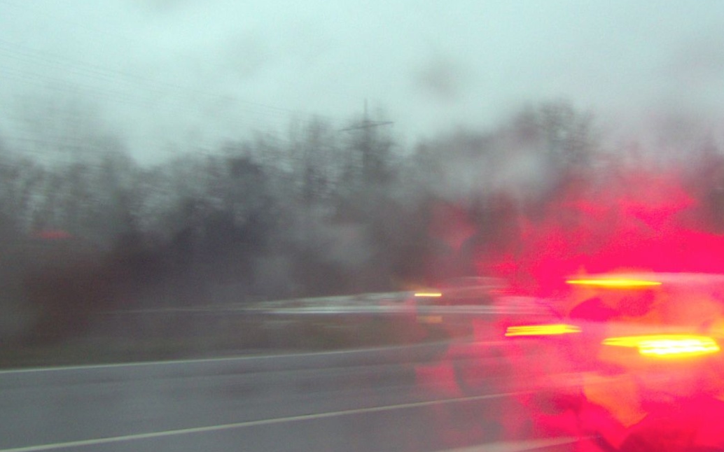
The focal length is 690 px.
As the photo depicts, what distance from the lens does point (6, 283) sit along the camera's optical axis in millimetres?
15387

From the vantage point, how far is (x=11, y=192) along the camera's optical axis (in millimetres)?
23426

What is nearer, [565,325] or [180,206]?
[565,325]

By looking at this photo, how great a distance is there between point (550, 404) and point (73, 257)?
1687cm

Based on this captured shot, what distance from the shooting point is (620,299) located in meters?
5.99

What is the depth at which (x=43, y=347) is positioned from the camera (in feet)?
33.1

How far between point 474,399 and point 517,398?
15.5 inches

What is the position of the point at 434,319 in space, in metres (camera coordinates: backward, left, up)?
(-16.85, -1.69, -2.15)

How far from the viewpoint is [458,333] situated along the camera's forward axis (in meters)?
14.1

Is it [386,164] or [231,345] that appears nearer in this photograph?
[231,345]

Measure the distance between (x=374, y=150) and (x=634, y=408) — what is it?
44963mm

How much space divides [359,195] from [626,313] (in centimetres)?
4429

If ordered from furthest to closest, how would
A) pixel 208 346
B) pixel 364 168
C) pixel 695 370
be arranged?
pixel 364 168
pixel 208 346
pixel 695 370

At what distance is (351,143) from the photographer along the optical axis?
50414 millimetres

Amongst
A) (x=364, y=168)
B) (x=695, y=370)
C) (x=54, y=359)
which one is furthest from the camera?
(x=364, y=168)

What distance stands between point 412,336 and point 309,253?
35.7 m

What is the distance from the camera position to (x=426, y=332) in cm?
1512

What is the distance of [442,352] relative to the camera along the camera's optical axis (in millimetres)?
16665

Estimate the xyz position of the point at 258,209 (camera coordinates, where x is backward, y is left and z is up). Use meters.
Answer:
(-47.02, 7.19, 1.11)

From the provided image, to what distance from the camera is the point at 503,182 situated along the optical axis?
6278 centimetres

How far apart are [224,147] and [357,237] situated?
36.9ft

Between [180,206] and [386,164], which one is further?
[386,164]

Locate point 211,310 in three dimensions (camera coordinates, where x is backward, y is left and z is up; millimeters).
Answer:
(-17181, 3846, -2071)
